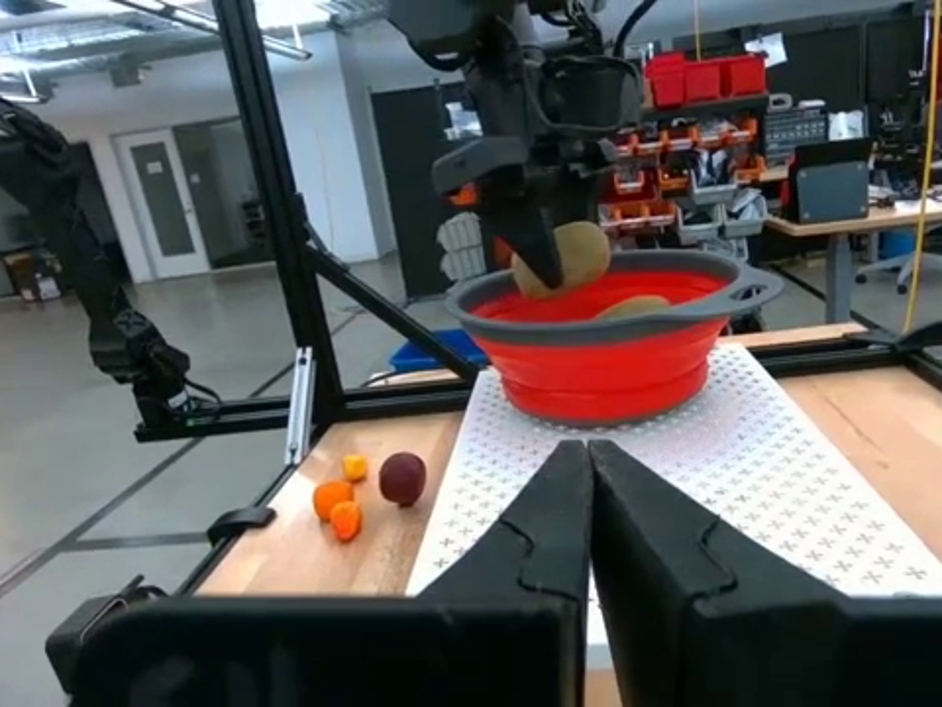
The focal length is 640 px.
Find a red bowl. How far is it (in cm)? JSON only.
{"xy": [593, 372], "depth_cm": 36.6}
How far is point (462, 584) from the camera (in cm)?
6.1
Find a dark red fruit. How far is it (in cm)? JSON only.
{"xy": [403, 474], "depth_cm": 59.7}
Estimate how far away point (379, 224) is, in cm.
601.2
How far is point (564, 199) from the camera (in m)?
0.440
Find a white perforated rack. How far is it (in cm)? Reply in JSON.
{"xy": [738, 448], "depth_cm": 35.4}
